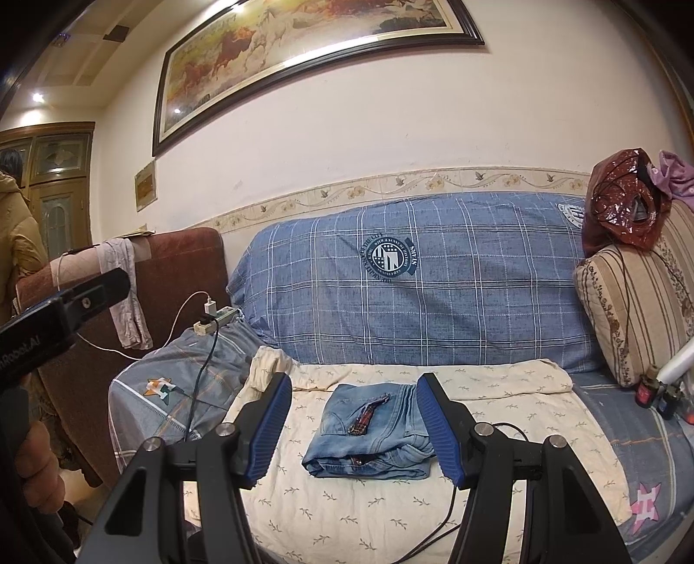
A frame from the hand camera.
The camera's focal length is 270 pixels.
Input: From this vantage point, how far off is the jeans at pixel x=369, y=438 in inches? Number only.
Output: 14.8
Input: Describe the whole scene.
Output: A sofa with a blue checked cover stands against a pale wall, with folded jeans on a cream patterned cloth on its seat. A striped cushion and a shiny dark red bag are at the right end, and a power strip with cables is on the left arm. Black gripper jaws with blue pads are in the foreground, and a hand and part of a person can be seen at the left.
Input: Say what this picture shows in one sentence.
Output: A two-jawed gripper faces a folded pair of blue jeans lying on a cloth-covered sofa in a living room.
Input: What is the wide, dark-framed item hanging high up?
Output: A picture of horses
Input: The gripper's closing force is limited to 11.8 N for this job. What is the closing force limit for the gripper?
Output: 11.8 N
